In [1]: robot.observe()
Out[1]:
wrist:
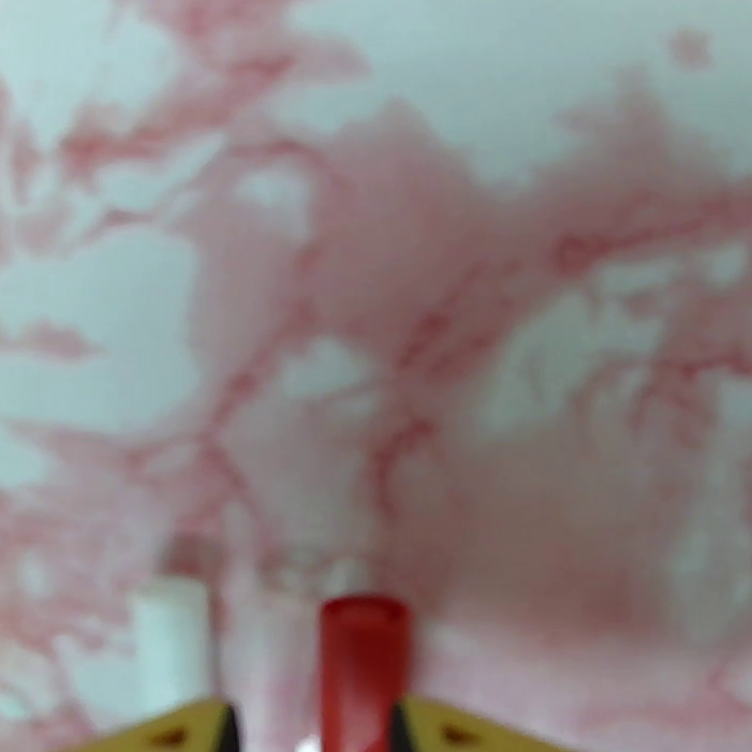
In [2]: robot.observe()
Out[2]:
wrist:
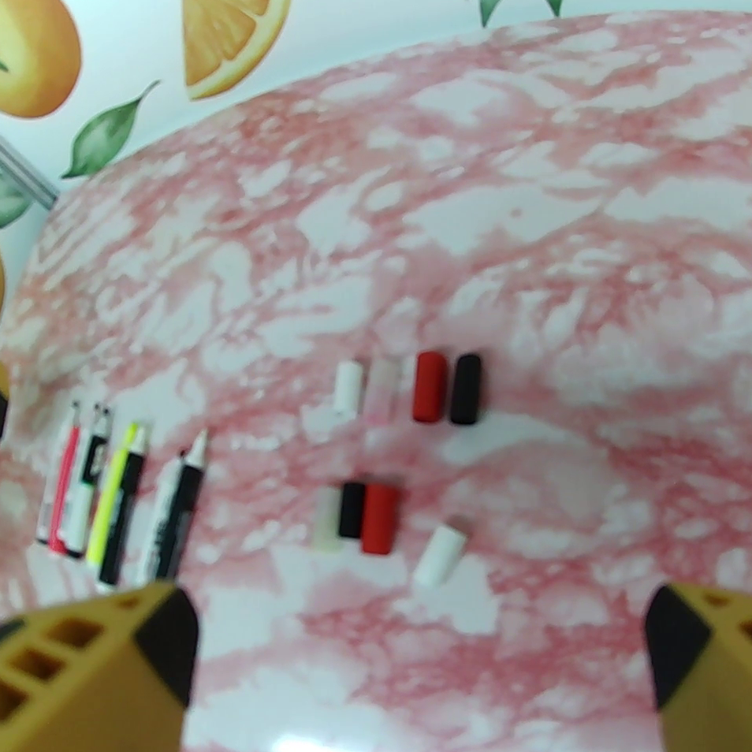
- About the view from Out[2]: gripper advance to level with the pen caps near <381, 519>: 14.0 cm.
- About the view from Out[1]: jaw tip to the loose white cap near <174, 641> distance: 4.8 cm.
